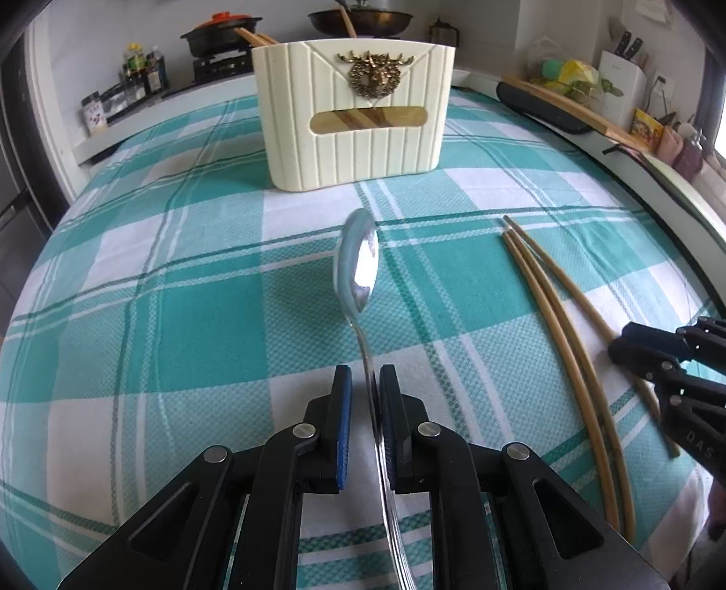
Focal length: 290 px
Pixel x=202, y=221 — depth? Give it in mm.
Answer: The camera is 206 millimetres from pixel x=202, y=221.
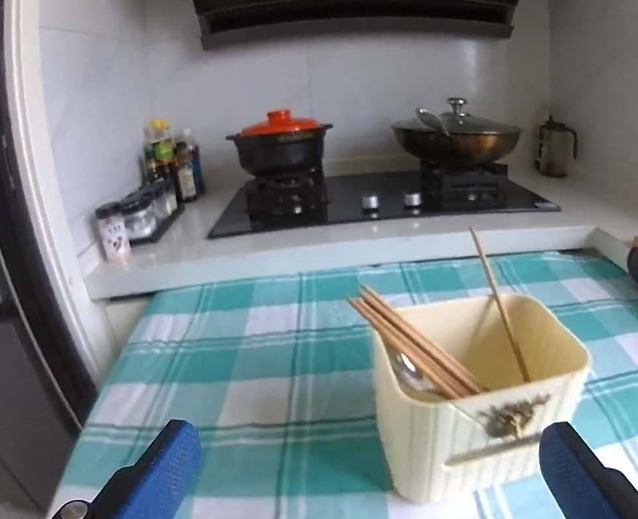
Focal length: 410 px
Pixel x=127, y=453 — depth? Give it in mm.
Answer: The camera is 376 millimetres from pixel x=127, y=453.
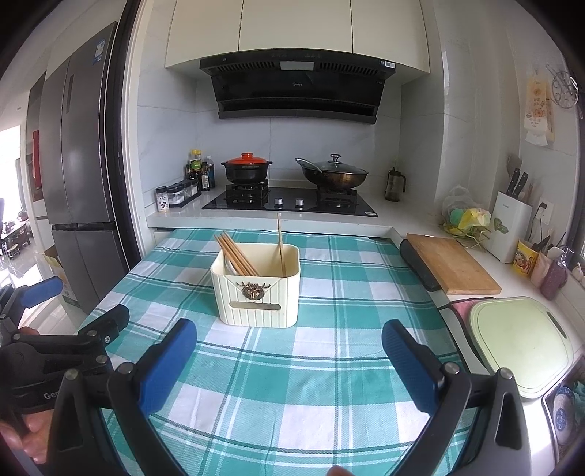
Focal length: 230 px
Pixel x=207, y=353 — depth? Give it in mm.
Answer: The camera is 366 millimetres from pixel x=207, y=353.
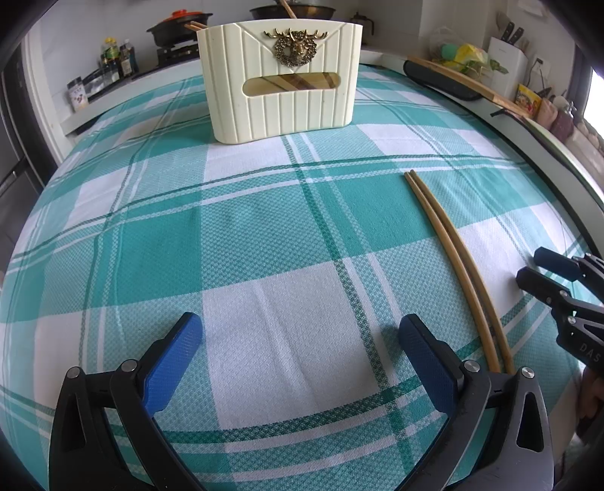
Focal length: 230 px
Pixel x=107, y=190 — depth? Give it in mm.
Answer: The camera is 181 millimetres from pixel x=107, y=190.
